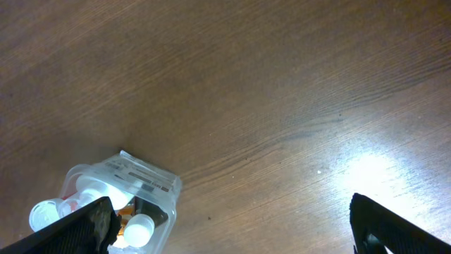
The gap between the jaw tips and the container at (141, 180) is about 24.5 centimetres.
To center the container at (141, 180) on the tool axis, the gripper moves 11.2 centimetres left and 12.4 centimetres down.
